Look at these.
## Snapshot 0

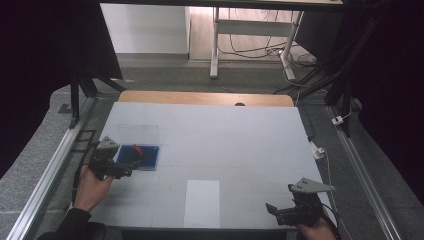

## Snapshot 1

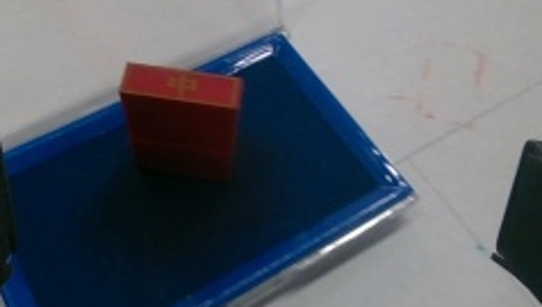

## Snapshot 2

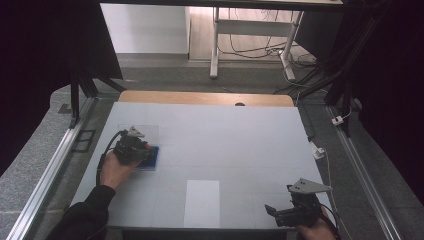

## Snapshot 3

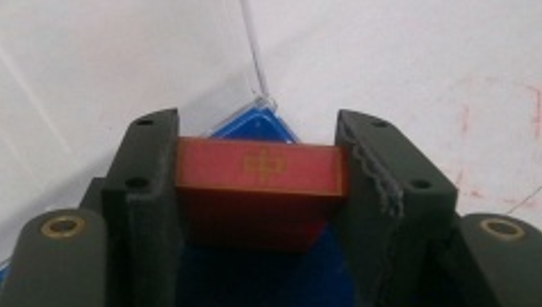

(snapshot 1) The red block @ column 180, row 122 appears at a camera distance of 144 millimetres.
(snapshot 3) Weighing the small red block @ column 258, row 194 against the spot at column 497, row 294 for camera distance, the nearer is the spot at column 497, row 294.
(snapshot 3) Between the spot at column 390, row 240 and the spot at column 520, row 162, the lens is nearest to the spot at column 390, row 240.
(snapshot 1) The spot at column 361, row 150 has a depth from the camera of 178 millimetres.
